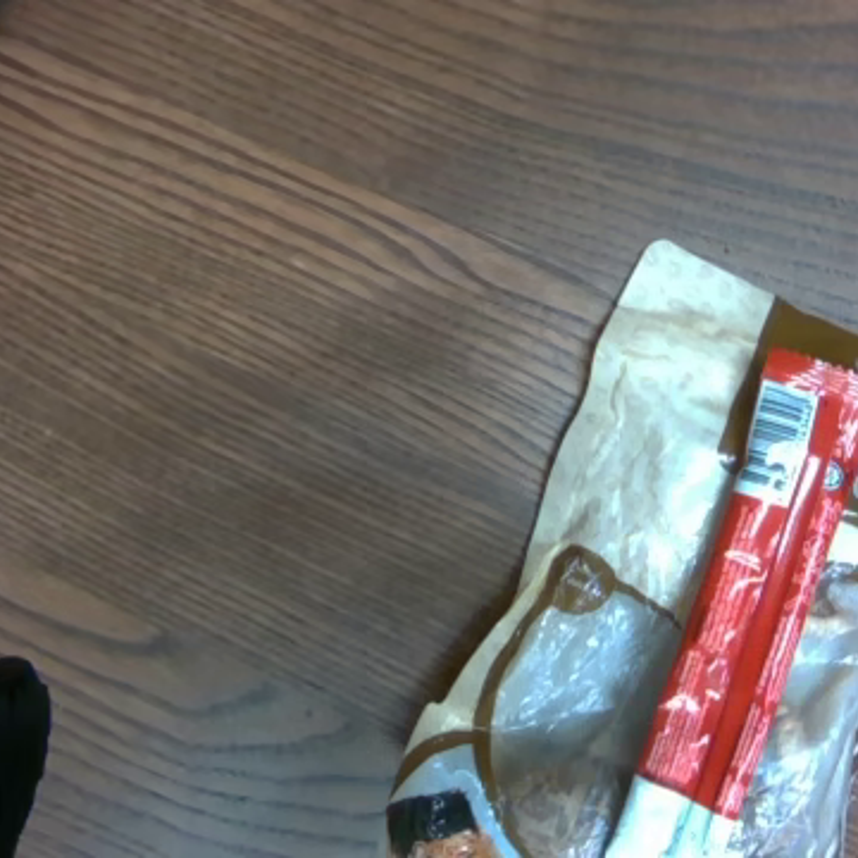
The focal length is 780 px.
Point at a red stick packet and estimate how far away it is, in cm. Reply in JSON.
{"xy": [821, 403], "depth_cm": 21.4}
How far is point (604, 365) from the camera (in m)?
0.248
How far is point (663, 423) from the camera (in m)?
0.234
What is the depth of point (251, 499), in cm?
26.1
